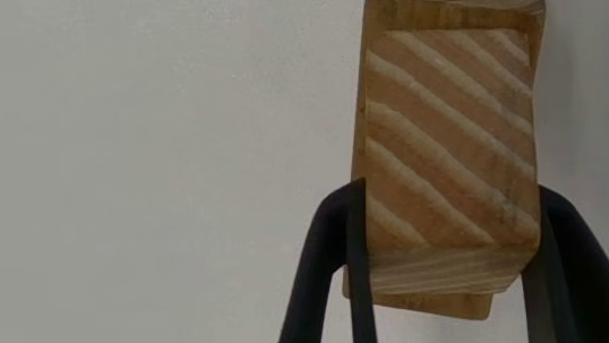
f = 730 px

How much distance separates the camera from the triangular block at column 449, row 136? 10.9 centimetres
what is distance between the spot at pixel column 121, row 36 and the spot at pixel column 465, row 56 10.2 centimetres
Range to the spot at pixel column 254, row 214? 19.6 centimetres
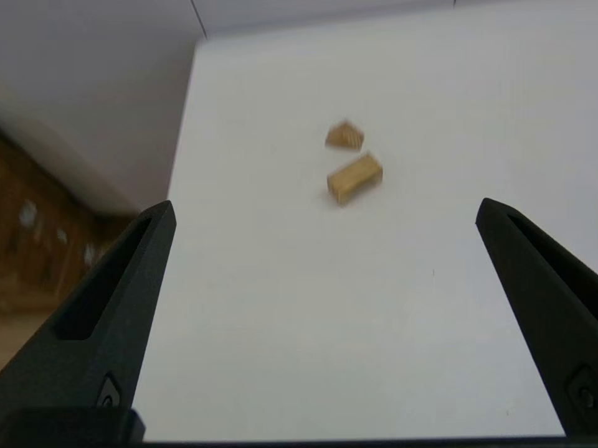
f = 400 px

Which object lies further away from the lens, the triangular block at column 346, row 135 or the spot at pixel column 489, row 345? The triangular block at column 346, row 135
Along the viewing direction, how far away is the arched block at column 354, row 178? 45.8 centimetres
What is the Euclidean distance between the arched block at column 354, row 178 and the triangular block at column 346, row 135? 8.1 centimetres
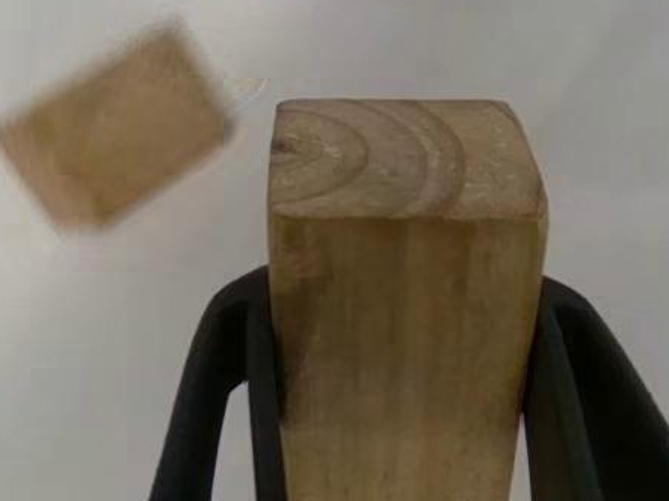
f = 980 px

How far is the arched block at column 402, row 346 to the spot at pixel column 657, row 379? 12.3 centimetres
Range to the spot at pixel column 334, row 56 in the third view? 19.4 centimetres
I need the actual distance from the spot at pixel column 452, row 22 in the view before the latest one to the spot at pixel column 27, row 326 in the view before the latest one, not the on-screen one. 144.5 centimetres
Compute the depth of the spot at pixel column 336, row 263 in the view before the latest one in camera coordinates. 44.7 centimetres
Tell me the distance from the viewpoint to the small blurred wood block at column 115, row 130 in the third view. 19.6 centimetres
